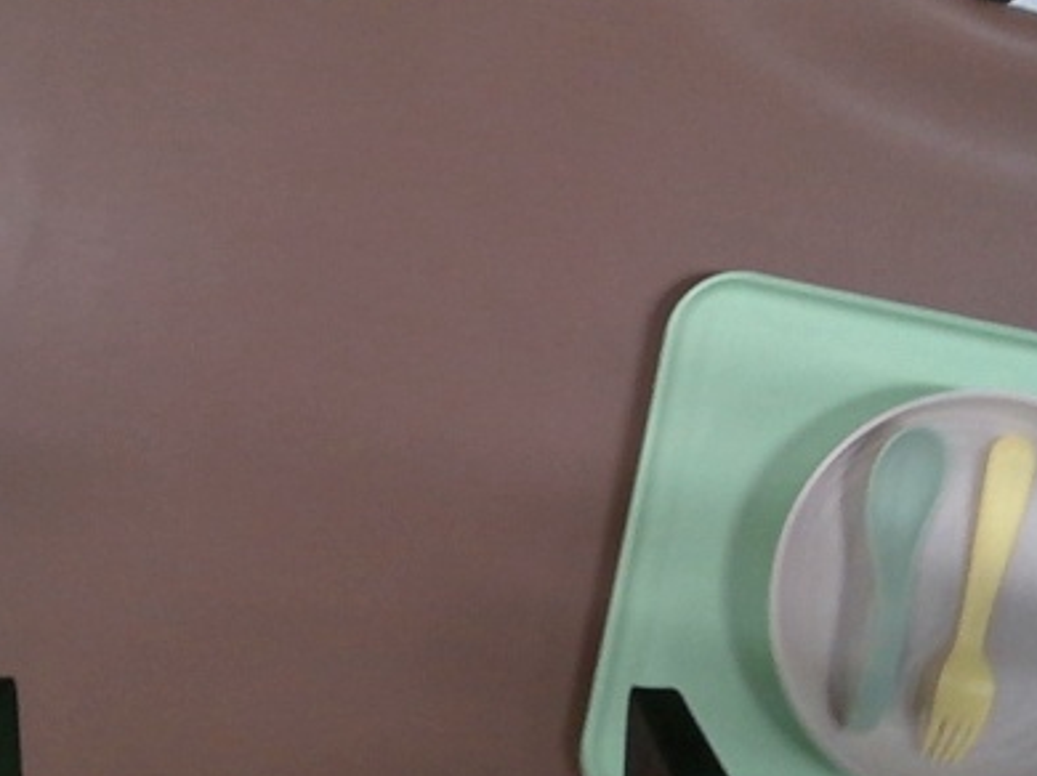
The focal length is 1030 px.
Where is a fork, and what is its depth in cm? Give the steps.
Location: (961, 702)
Opposite edges: (949, 760), (1022, 436)
Apparent span = √((1022 − 949)² + (760 − 436)²) = 332 px
Actual span ≈ 15.3 cm
Depth = focal length × actual span ÷ apparent span = 1030 × 15.3 ÷ 332 = 47.5 cm
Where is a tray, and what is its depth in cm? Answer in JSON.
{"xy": [772, 368], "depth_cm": 48.9}
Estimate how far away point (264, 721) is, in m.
0.486
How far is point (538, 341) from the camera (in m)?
0.492
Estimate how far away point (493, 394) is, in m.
0.491
